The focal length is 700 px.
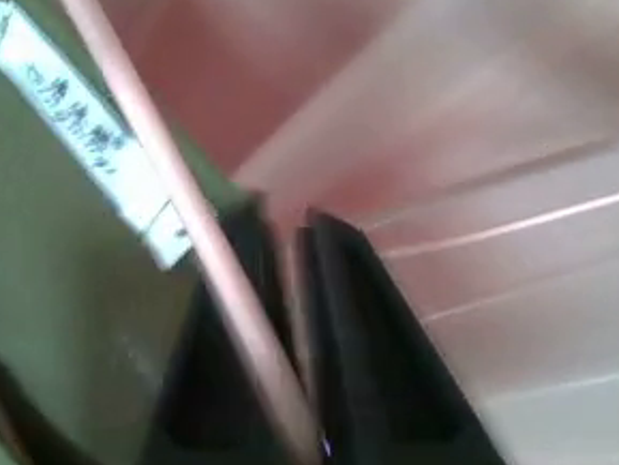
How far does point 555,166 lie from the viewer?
0.487 meters

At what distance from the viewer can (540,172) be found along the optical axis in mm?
495

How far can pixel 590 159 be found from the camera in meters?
0.472

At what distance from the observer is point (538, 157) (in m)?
0.482

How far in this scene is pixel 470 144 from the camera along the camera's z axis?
49.1 cm
